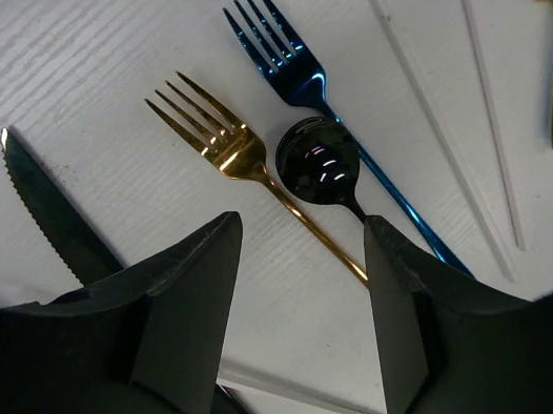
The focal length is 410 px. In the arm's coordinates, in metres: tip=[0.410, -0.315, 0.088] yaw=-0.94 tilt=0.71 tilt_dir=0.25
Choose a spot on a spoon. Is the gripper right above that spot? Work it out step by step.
Spoon: pixel (318, 152)
Where the gripper would land: (274, 187)
Offset right in the image ≈ 0.015 m
Offset up in the image ≈ 0.020 m
Image right, in the arm's axes = (cos(yaw), sin(yaw)) = (cos(-0.94), sin(-0.94)) = (0.590, -0.808)
Image up, in the arm's axes = (-sin(yaw), cos(yaw)) = (0.808, 0.590)
Move = offset right · image right + offset up · image up = 0.015 · (0.590, -0.808) + 0.020 · (0.808, 0.590) = (0.025, 0.000) m
Target = tip + move = (0.410, -0.315) + (0.025, 0.000) = (0.435, -0.315) m
Distance to move = √(0.025² + 0.000²) = 0.025 m
Lined up (within 0.02 m)? 0.025 ≥ 0.02, so no
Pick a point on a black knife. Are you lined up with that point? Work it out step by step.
Black knife: pixel (82, 250)
Where the gripper would land: (274, 187)
Offset right in the image ≈ -0.086 m
Offset up in the image ≈ -0.023 m
Image right, in the arm's axes = (cos(yaw), sin(yaw)) = (cos(-0.94), sin(-0.94)) = (0.590, -0.808)
Image up, in the arm's axes = (-sin(yaw), cos(yaw)) = (0.808, 0.590)
Move = offset right · image right + offset up · image up = -0.086 · (0.590, -0.808) + (-0.023) · (0.808, 0.590) = (-0.069, 0.056) m
Target = tip + move = (0.410, -0.315) + (-0.069, 0.056) = (0.341, -0.259) m
Distance to move = √((-0.069)² + 0.056²) = 0.089 m
Lined up (within 0.02 m)? 0.089 ≥ 0.02, so no
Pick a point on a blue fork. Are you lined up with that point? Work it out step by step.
Blue fork: pixel (294, 74)
Where the gripper would land: (274, 187)
Offset right in the image ≈ 0.009 m
Offset up in the image ≈ 0.053 m
Image right, in the arm's axes = (cos(yaw), sin(yaw)) = (cos(-0.94), sin(-0.94)) = (0.590, -0.808)
Image up, in the arm's axes = (-sin(yaw), cos(yaw)) = (0.808, 0.590)
Move = offset right · image right + offset up · image up = 0.009 · (0.590, -0.808) + 0.053 · (0.808, 0.590) = (0.048, 0.024) m
Target = tip + move = (0.410, -0.315) + (0.048, 0.024) = (0.458, -0.291) m
Distance to move = √(0.048² + 0.024²) = 0.054 m
Lined up (within 0.02 m)? 0.054 ≥ 0.02, so no
